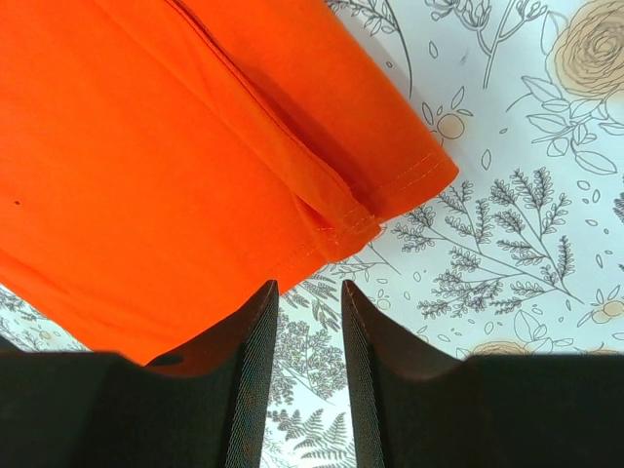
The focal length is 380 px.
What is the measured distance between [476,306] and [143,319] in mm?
236

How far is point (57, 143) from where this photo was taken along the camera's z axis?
23.2cm

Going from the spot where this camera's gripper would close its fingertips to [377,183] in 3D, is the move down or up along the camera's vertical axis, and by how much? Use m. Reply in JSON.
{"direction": "up", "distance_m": 0.046}

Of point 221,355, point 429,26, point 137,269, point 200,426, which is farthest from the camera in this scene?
point 137,269

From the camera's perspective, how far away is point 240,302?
0.866ft

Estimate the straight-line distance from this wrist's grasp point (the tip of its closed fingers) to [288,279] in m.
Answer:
0.095

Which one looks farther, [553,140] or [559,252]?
[559,252]

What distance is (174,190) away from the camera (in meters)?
0.232

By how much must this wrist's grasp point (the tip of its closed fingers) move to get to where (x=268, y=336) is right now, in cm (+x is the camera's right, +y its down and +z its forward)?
(-1.2, 1.2, -2.9)

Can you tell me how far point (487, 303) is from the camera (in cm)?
22.5

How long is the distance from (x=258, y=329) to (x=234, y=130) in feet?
0.427

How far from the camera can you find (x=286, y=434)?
0.331 m

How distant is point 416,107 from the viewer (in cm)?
18.1

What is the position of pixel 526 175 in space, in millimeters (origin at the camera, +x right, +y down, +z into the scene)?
(104, -31, 186)

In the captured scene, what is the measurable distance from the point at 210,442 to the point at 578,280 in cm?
21.7

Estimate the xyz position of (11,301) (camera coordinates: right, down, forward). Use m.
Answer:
(-0.256, 0.054, 0.321)

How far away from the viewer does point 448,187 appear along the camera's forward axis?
0.197 metres

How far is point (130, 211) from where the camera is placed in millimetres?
246

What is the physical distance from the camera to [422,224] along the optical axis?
0.688ft

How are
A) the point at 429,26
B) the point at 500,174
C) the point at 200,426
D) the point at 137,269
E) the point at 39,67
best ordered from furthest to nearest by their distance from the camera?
the point at 137,269 > the point at 39,67 > the point at 500,174 > the point at 429,26 > the point at 200,426

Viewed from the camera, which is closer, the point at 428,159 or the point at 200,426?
the point at 200,426

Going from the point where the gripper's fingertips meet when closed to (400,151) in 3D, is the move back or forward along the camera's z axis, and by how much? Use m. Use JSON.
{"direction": "forward", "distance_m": 0.030}

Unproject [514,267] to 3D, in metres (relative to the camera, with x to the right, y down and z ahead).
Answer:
(0.112, 0.016, 0.211)

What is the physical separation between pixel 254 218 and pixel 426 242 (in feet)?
0.329

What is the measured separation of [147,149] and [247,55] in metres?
0.085

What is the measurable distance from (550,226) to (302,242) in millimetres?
133

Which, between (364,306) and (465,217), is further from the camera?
(465,217)
